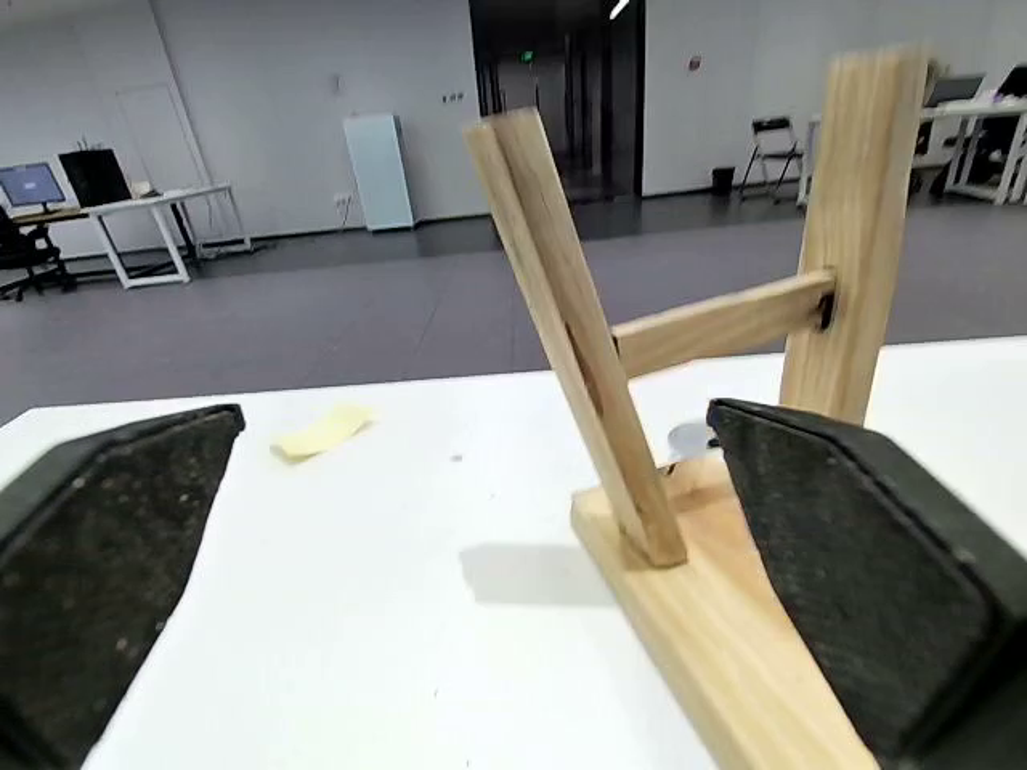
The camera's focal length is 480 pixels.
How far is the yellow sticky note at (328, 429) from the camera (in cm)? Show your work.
Real size ≈ 8.4 cm
Edge pixels: (283, 455), (367, 408)
Size in the image = √((367 − 283)² + (455 − 408)²) = 96 px
Distance = focal length × real size ÷ size in the image = 480 × 8.4 ÷ 96 = 42.0 cm
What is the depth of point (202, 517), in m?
0.09
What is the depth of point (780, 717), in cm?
18.1
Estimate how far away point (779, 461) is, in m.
0.08
